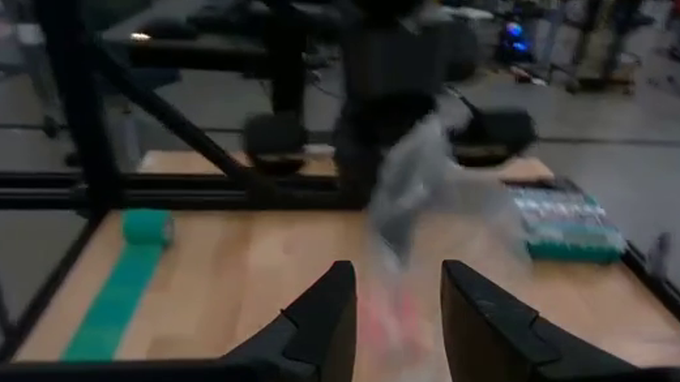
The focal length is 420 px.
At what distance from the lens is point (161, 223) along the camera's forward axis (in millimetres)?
528

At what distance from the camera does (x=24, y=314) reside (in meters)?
0.443

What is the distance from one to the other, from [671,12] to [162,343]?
5.558 m

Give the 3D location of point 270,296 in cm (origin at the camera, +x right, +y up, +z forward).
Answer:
(-7.9, -12.1, 48.2)

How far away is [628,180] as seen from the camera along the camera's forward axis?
2.517 meters

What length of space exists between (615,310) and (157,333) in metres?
0.524

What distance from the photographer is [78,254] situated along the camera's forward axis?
52.2 centimetres

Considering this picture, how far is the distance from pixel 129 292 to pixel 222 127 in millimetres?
2366

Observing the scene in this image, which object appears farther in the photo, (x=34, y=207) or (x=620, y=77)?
(x=620, y=77)

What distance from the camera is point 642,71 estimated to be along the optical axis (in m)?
4.332

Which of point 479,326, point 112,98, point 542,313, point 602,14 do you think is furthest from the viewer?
point 602,14

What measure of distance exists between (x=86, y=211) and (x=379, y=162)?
1.643 ft

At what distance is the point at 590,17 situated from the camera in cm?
389.2

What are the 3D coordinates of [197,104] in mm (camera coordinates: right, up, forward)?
(-992, 599, 2998)

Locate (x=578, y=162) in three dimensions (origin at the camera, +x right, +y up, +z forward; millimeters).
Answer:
(1551, 186, 2681)

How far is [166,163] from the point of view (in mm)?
707

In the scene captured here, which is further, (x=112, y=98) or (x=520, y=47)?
(x=520, y=47)

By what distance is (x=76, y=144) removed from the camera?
0.549 m

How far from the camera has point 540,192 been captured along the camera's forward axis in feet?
2.057

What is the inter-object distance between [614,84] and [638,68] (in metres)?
0.580

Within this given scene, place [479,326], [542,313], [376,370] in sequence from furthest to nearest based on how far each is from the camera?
1. [542,313]
2. [376,370]
3. [479,326]

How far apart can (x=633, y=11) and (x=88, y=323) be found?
4669mm

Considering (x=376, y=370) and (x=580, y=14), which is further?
(x=580, y=14)
